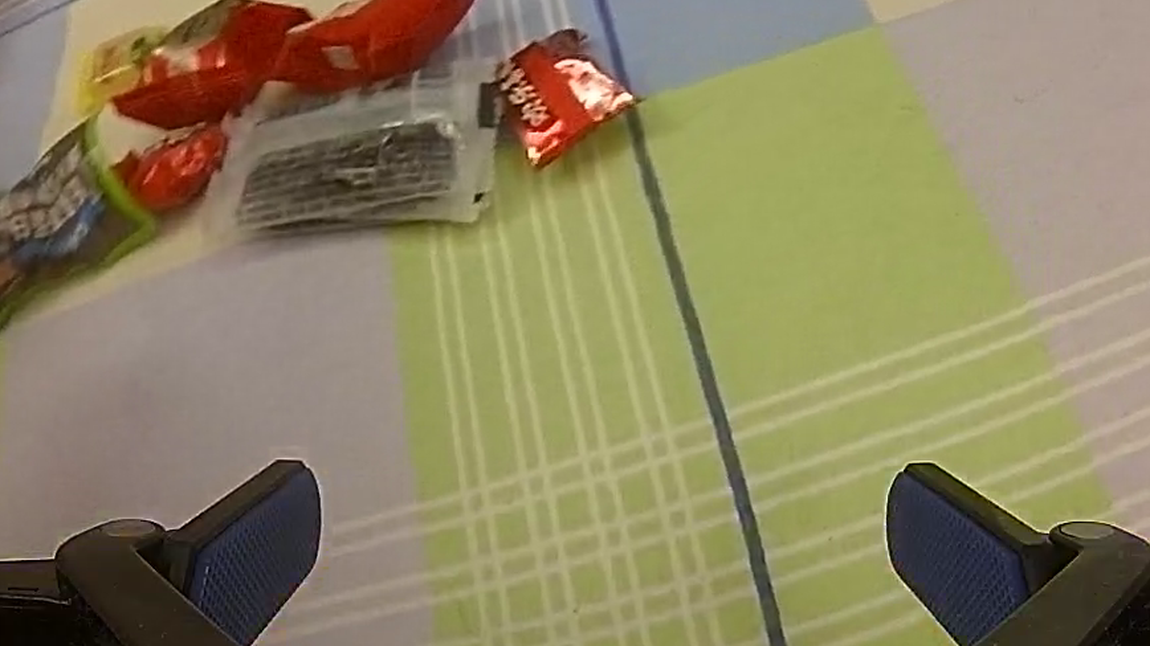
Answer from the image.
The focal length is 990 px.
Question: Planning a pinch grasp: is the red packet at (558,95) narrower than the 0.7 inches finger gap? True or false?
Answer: false

